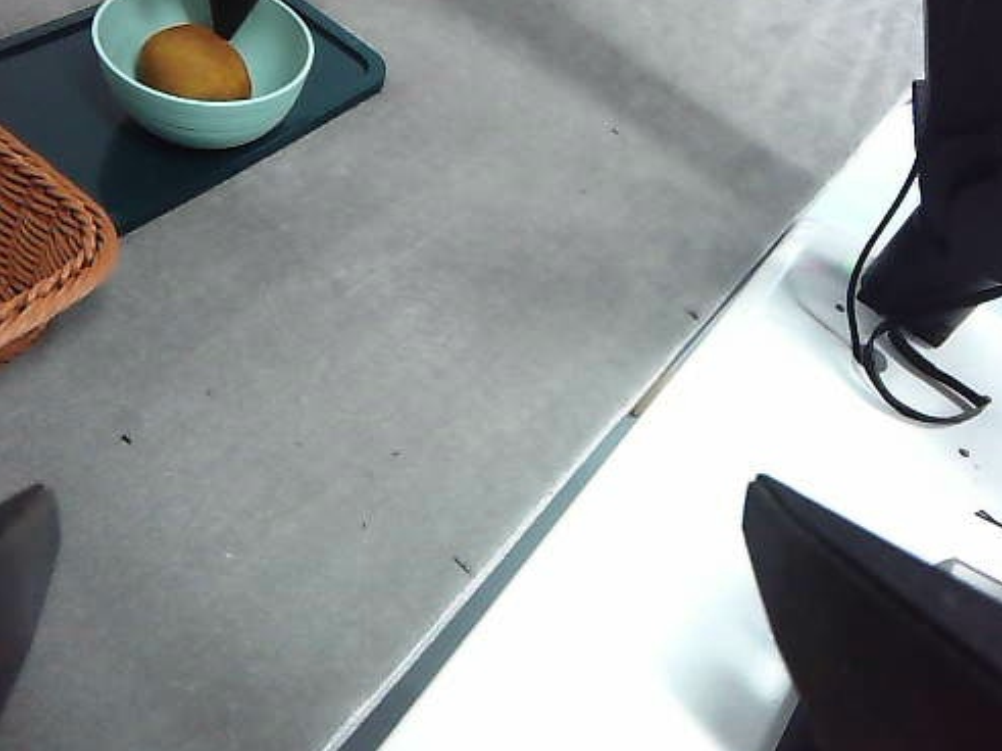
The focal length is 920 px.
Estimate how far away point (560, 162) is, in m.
0.602
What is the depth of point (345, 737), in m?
0.351
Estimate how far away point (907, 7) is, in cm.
85.0
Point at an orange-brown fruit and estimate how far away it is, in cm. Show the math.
Location: (192, 60)
Edge pixels: (138, 53), (248, 69)
Apparent size = √((248 − 138)² + (69 − 53)²) = 111 px
Physical size ≈ 6.1 cm
Depth = focal length × physical size / apparent size = 920 × 6.1 / 111 = 50.6 cm
